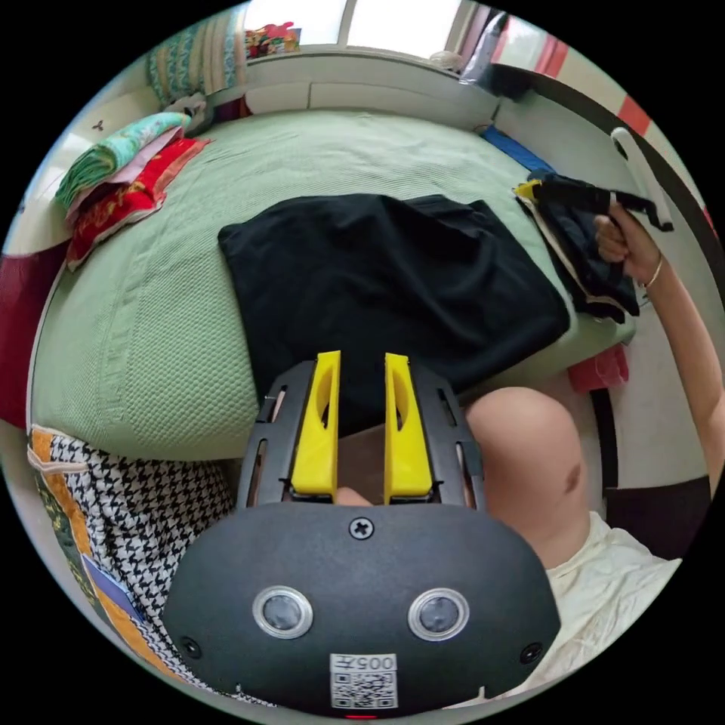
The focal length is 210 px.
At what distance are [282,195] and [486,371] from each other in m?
0.404

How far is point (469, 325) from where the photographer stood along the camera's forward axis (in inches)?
9.64

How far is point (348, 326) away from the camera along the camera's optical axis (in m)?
0.227

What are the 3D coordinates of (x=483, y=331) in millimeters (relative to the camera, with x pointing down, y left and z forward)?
(-48, -150, 246)

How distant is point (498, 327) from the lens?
0.815ft

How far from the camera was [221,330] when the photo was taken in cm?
20.6

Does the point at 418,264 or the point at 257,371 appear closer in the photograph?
the point at 257,371

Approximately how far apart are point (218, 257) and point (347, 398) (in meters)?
0.252

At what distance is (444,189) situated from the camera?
333mm

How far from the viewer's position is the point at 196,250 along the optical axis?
0.216 metres

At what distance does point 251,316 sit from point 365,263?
150 millimetres

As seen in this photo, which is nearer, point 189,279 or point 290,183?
point 189,279

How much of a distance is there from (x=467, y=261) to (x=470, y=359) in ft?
0.496

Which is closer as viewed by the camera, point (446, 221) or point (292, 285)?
point (292, 285)

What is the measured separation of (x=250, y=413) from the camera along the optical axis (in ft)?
0.668

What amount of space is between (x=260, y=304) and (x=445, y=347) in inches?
8.62

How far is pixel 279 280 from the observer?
0.223 metres

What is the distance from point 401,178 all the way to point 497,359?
389 millimetres

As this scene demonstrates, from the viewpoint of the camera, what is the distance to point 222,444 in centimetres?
20.7

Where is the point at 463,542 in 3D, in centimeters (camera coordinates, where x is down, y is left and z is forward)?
(4.7, -2.6, 4.2)

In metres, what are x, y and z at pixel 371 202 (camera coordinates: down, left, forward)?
(-0.236, -0.008, 0.246)
